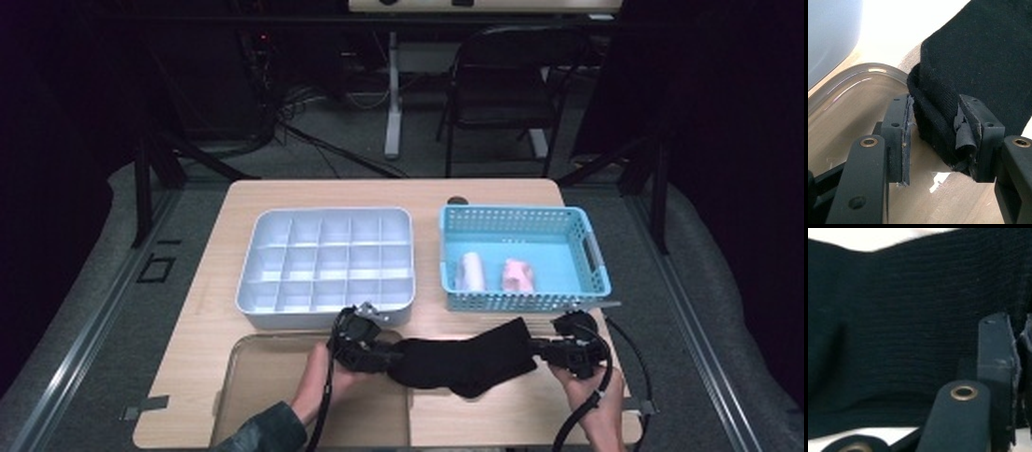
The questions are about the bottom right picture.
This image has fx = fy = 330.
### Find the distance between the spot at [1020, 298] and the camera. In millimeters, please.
111 millimeters

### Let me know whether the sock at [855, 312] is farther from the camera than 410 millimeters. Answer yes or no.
No

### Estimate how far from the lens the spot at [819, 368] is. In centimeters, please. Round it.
18 centimeters

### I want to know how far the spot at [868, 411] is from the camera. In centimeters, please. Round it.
16 centimeters

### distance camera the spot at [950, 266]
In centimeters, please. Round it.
16 centimeters

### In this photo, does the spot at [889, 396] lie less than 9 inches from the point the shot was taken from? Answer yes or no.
Yes

